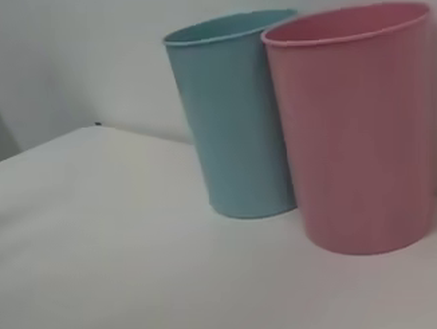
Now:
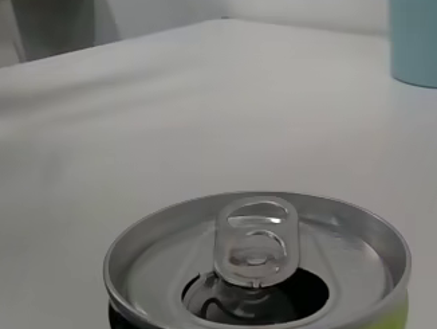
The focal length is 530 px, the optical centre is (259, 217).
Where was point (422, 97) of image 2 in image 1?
[226, 230]
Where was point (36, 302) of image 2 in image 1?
out of view
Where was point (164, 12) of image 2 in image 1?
[44, 113]
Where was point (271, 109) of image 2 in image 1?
[110, 254]
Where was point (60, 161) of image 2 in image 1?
out of view
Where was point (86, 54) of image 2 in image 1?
out of view
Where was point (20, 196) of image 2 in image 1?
out of view
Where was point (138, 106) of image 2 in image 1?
[6, 257]
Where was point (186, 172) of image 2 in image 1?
out of view
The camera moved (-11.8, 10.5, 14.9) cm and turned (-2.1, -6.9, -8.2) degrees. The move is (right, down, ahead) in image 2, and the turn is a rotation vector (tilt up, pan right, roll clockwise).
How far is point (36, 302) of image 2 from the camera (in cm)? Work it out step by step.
In image 1: out of view, so can't triangulate
Depth ≈ 27.5 cm
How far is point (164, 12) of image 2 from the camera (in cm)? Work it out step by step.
In image 1: (44, 113)
Lens distortion: small
With the camera's turn undone = (44, 113) rotated by (2.1, 6.9, 8.2) degrees = (131, 73)
Disparity in y = 73 - 12 = 61 px
Pixels from centre = 73 - 217 = -144 px
Depth = (focal length * move down - pixels from centre * move ahead) / disparity = (530 * 10.5 - (-144) * 14.9) / 61 = (5565 - (-2145.6)) / 61 = 7710.6 / 61 = 126.4 cm
